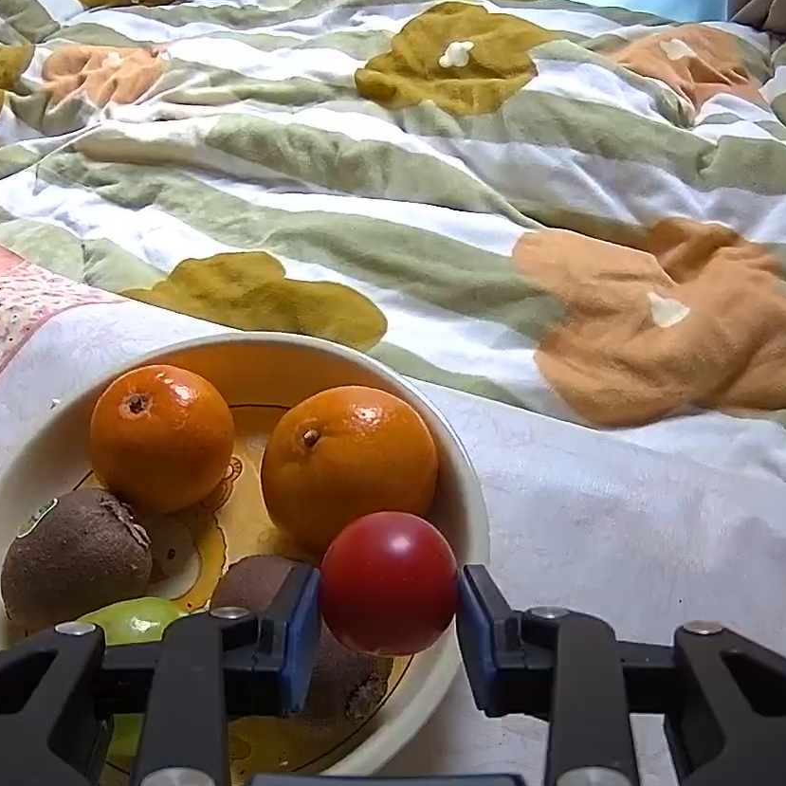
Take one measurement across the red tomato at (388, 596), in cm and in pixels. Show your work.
True size ≈ 2.9 cm
Opposite edges: (388, 512), (388, 654)
Size in the image = 654 − 512 = 142 px
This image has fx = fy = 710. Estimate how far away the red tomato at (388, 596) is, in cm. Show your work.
Distance = focal length × true size / size in the image = 710 × 2.9 / 142 = 14.5 cm
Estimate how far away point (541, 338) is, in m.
0.555
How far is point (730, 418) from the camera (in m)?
0.501
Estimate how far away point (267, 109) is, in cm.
85.4
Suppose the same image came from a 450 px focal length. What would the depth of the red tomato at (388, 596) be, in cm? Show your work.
Distance = focal length × true size / size in the image = 450 × 2.9 / 142 = 9.2 cm
